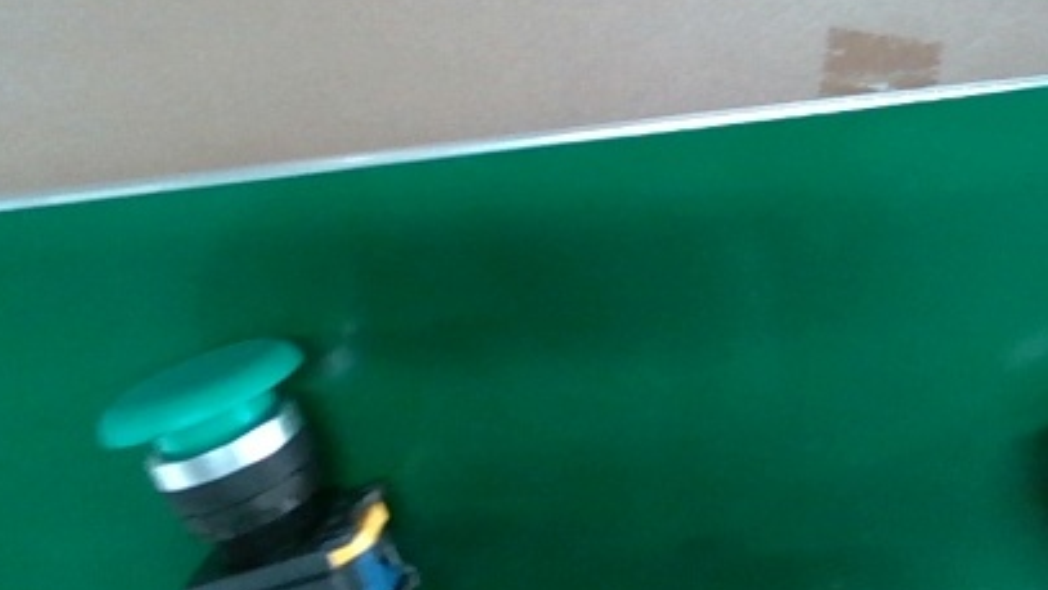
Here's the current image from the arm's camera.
Can u tell how long the green-capped push-button @ (196,405) is
Round it.
4 cm

What's the distance to the green tray @ (711,398) from the camera position? Round it.
20 cm

